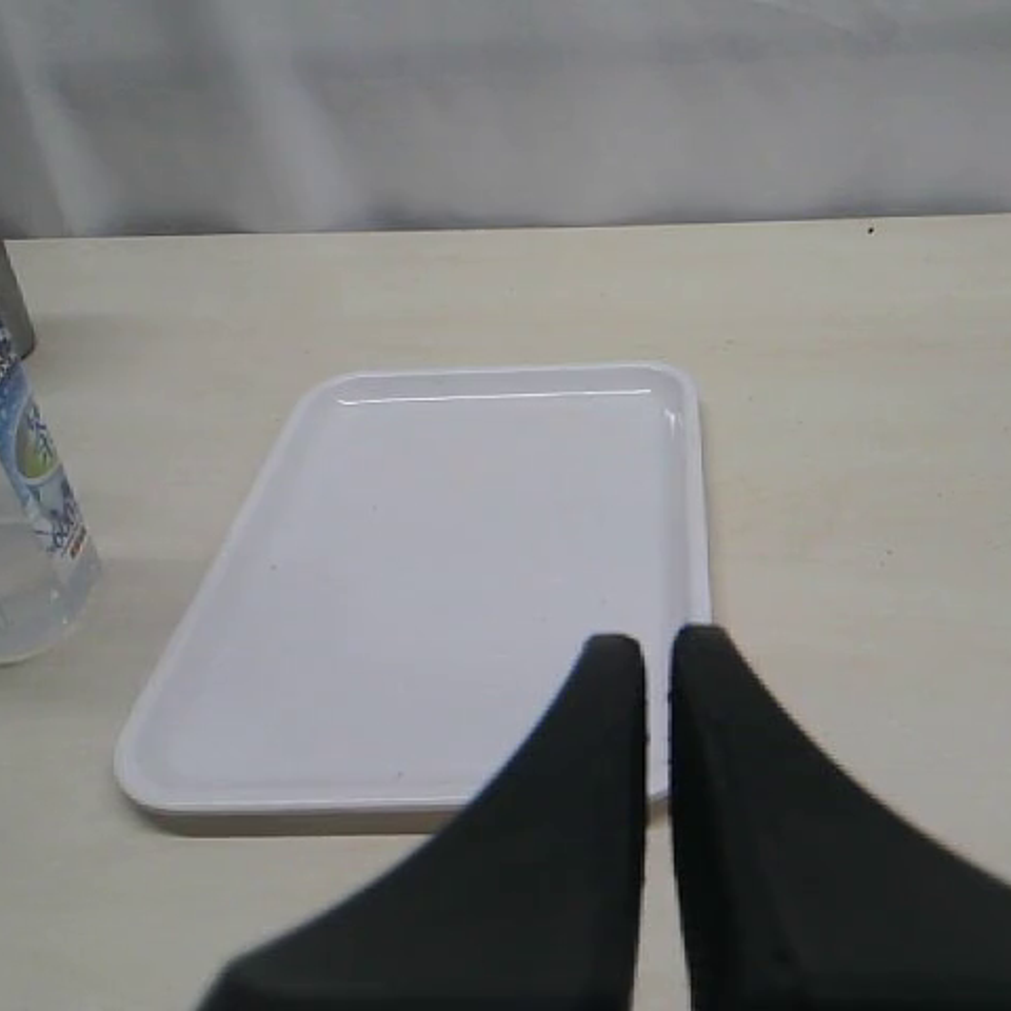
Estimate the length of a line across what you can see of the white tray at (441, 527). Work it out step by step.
True size ≈ 19.3 cm
Edges: (197, 599), (706, 582)
Size in the image = √((706 − 197)² + (599 − 582)²) = 509 px
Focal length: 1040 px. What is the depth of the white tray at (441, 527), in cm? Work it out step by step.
Distance = focal length × true size / size in the image = 1040 × 19.3 / 509 = 39.4 cm
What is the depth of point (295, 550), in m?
0.42
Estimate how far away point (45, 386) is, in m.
0.55
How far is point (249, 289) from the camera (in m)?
0.63
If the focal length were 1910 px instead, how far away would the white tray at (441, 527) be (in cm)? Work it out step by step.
Distance = focal length × true size / size in the image = 1910 × 19.3 / 509 = 72.4 cm
